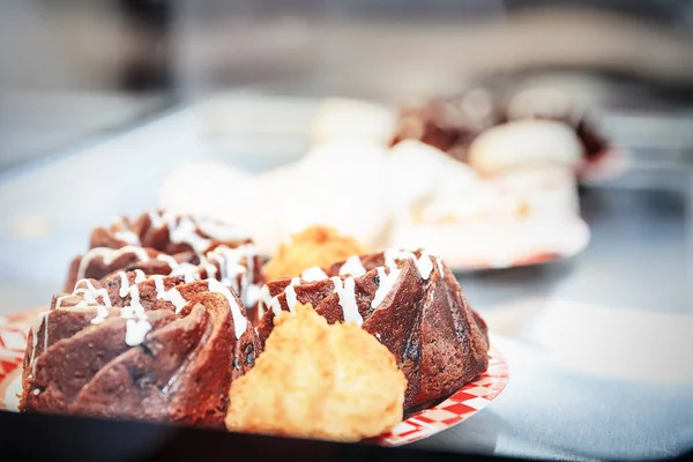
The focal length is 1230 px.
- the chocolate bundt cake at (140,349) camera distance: 18 in
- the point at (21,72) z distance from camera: 23 in
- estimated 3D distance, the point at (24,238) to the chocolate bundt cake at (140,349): 8 in
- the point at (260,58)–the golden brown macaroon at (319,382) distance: 10 in
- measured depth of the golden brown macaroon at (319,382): 18 in
